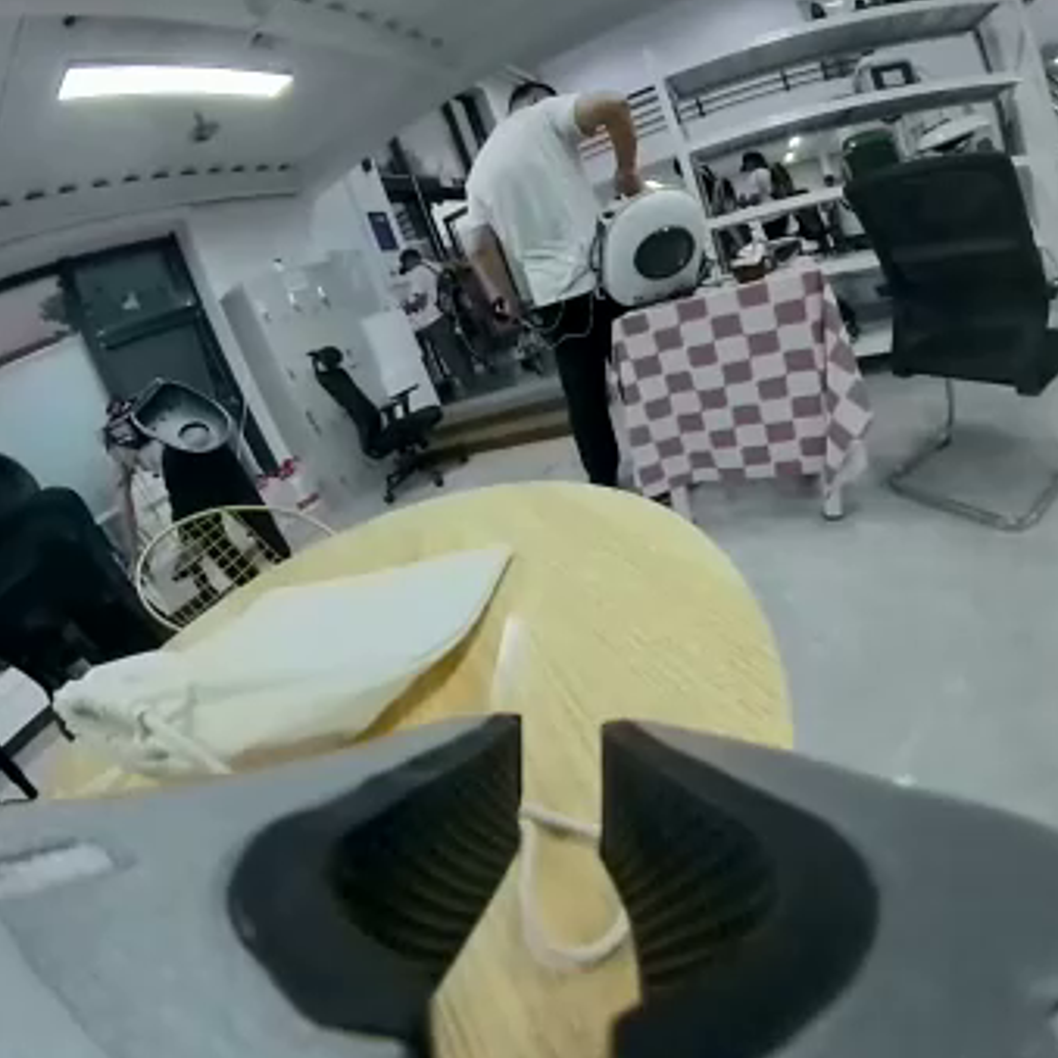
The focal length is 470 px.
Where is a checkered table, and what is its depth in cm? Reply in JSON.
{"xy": [731, 391], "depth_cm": 136.2}
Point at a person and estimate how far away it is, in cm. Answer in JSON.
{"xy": [544, 216], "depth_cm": 153.9}
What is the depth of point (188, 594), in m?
1.196
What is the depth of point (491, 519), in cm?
45.0
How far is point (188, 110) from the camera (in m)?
2.120
